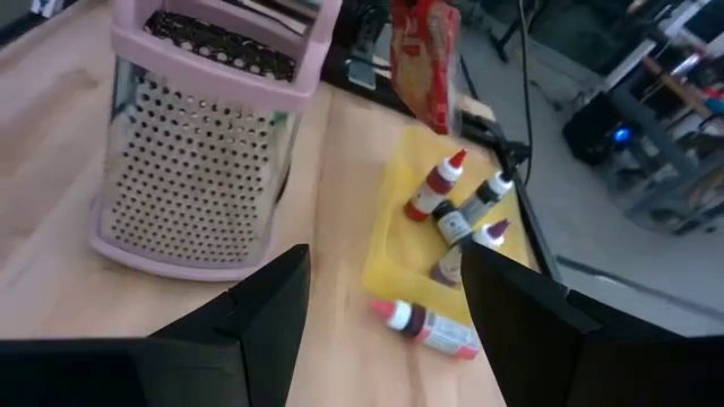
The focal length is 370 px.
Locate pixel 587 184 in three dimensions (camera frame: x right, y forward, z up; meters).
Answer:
(1.866, 2.997, 0.129)

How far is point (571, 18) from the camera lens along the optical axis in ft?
14.65

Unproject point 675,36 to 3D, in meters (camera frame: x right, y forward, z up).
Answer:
(2.817, 3.255, 1.457)

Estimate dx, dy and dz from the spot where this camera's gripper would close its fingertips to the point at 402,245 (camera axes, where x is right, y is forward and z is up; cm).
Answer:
(4.3, 35.4, -3.8)

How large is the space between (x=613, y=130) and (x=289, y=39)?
11.655ft

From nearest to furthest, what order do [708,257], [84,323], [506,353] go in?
[506,353] < [84,323] < [708,257]

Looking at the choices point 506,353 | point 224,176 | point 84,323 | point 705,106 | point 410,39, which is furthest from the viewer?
point 705,106

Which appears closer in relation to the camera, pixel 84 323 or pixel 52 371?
pixel 52 371

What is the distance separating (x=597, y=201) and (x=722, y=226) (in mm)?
1793

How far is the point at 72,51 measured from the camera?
0.44 metres

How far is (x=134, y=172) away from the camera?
9.70 inches

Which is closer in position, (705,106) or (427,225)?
(427,225)

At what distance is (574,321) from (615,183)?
3838 millimetres

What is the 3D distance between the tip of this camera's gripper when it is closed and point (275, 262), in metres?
0.04

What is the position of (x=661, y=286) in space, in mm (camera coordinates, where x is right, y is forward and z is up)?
(1990, 2408, -568)

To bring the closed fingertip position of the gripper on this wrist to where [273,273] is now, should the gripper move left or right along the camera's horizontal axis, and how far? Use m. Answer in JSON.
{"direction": "left", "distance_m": 0.030}

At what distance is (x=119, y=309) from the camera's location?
0.946 ft

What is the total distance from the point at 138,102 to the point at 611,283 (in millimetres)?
2634

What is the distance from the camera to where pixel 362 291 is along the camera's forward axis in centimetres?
39.7

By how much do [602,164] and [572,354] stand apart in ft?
12.82

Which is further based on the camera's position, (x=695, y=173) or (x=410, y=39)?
(x=695, y=173)

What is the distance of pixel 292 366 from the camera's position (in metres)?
0.09

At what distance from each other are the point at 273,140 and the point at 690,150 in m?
3.67

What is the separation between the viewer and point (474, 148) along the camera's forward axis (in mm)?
709

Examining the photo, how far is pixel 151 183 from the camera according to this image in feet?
0.83

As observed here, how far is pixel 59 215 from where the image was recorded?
314 mm

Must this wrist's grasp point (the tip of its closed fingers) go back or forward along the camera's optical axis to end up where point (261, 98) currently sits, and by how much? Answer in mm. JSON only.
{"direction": "forward", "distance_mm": 102}
